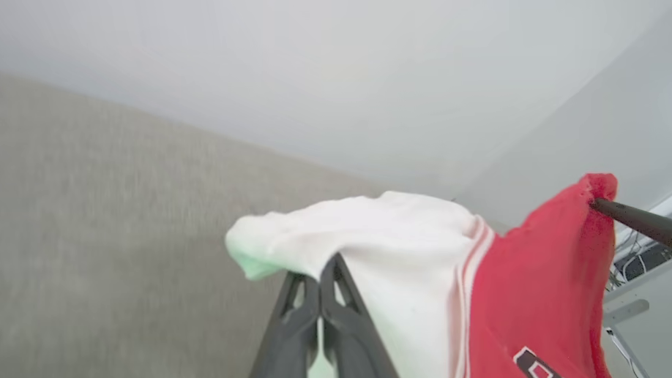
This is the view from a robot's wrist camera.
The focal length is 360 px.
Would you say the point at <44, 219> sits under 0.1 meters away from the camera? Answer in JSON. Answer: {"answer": false}
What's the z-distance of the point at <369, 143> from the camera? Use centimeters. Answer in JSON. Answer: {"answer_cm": 60.3}
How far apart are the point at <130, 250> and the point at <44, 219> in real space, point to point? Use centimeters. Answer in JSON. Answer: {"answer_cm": 4.6}
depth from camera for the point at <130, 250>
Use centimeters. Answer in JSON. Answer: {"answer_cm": 19.4}
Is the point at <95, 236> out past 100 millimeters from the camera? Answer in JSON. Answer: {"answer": true}
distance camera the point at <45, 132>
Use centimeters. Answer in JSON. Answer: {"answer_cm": 21.6}
